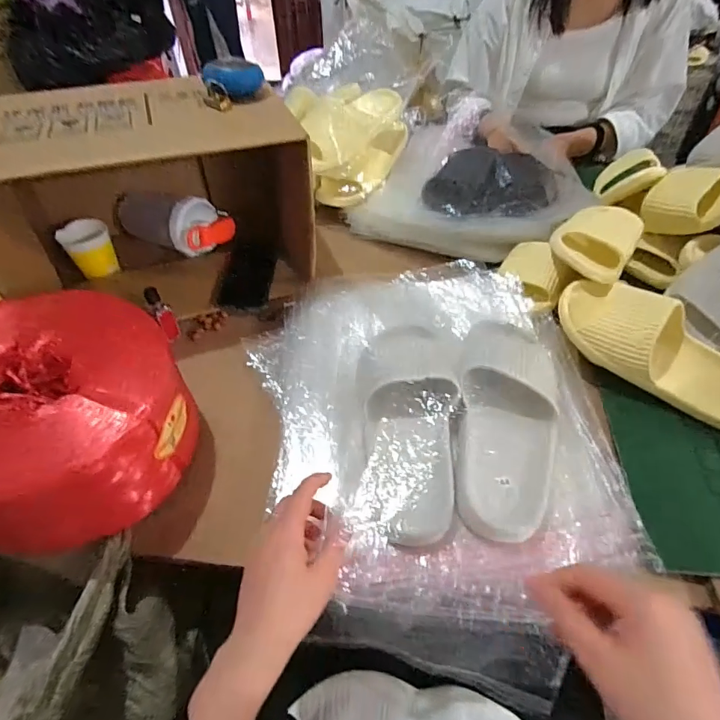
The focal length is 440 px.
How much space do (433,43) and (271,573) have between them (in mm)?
2693

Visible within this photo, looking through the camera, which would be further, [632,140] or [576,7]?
[632,140]

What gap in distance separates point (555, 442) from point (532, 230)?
37.8 cm

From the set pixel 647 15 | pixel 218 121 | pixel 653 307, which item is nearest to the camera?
pixel 653 307

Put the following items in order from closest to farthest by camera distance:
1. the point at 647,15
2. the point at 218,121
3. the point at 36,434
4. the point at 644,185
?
1. the point at 36,434
2. the point at 218,121
3. the point at 644,185
4. the point at 647,15

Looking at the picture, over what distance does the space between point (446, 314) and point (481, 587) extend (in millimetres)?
354

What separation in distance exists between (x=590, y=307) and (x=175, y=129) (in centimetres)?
59.4

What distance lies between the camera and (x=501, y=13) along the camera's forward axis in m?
0.952

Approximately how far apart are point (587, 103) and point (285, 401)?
3.316ft

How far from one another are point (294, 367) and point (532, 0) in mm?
934

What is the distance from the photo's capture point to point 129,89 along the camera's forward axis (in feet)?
2.157

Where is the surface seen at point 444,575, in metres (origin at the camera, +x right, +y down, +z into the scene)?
(0.081, 0.204, 0.420)

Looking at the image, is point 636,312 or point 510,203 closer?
point 636,312

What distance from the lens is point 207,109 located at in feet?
2.013

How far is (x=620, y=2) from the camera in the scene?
2.933 feet

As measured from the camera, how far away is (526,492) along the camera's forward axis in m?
0.453

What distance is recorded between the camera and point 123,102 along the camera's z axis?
0.621 m

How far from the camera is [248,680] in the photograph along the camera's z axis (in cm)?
32.1

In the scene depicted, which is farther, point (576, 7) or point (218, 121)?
point (576, 7)

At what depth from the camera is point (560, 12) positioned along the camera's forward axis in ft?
3.000

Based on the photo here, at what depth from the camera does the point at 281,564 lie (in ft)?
1.178

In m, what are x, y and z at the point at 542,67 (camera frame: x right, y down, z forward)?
(0.408, -0.651, 0.984)

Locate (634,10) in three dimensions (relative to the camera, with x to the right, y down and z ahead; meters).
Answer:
(0.557, -0.708, 0.896)
